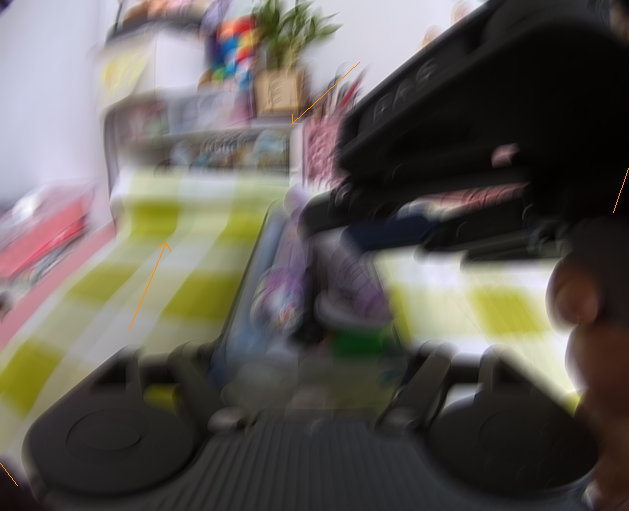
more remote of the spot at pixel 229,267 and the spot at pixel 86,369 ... the spot at pixel 229,267
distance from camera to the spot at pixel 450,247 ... 12.6 centimetres
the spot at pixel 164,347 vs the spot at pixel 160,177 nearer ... the spot at pixel 164,347
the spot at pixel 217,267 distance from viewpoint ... 31.2 centimetres
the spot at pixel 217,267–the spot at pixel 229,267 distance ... 1.4 centimetres
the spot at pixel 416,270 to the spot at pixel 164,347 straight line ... 26.6 centimetres
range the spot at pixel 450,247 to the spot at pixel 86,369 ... 28.4 centimetres
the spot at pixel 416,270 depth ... 30.8 centimetres
